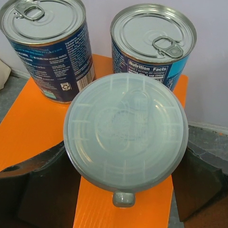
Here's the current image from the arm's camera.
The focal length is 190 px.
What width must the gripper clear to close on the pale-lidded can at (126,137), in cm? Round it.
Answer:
About 7 centimetres.
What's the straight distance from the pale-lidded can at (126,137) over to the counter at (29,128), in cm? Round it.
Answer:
About 20 centimetres.
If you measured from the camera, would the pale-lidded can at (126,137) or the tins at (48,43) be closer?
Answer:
The pale-lidded can.
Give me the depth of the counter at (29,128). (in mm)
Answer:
About 244 millimetres.
